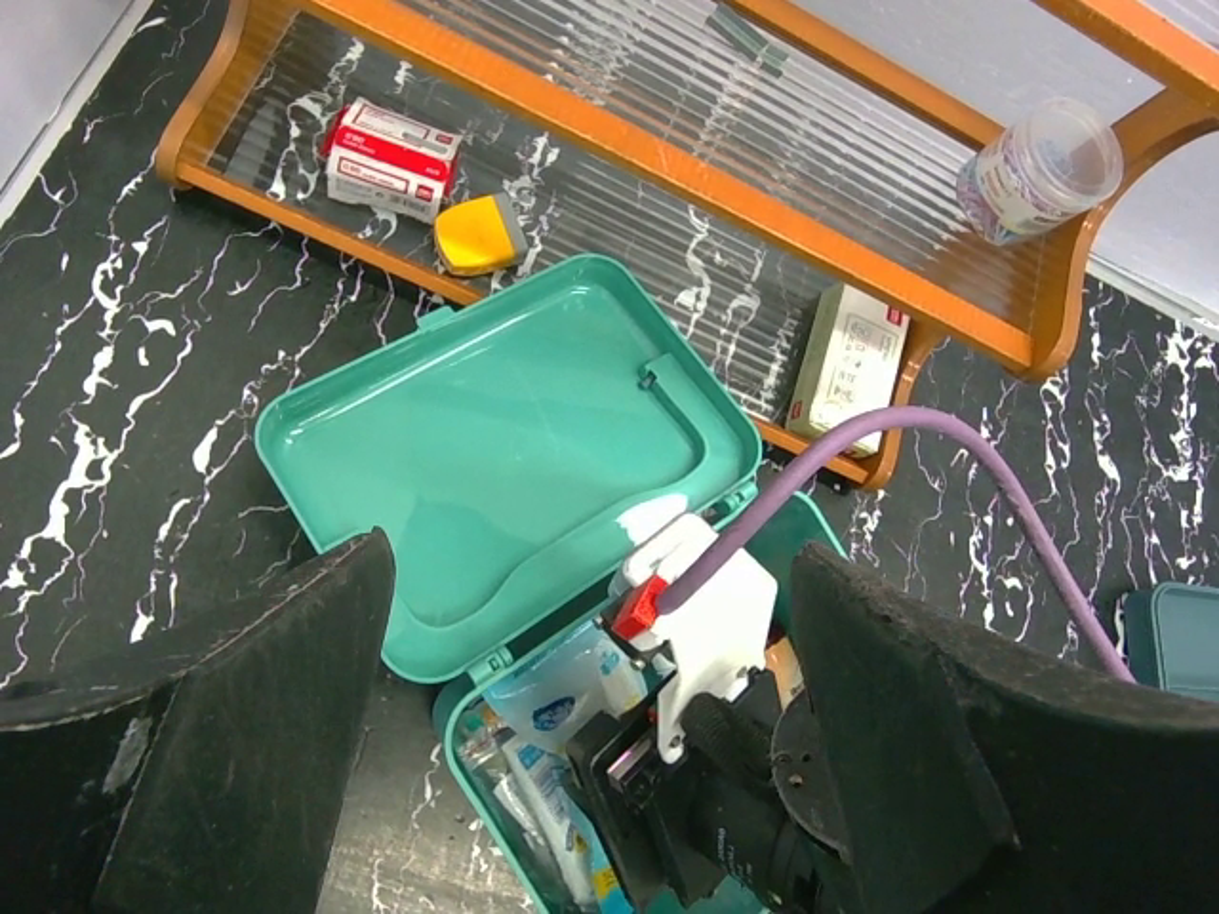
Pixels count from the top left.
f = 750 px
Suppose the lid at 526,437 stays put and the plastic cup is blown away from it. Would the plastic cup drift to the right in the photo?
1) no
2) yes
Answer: 2)
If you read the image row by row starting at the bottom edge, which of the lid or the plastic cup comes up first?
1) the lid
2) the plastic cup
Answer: 1)
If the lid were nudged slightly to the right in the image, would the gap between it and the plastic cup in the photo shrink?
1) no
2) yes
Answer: 2)
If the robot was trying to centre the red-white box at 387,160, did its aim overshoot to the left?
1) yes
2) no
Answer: 2)
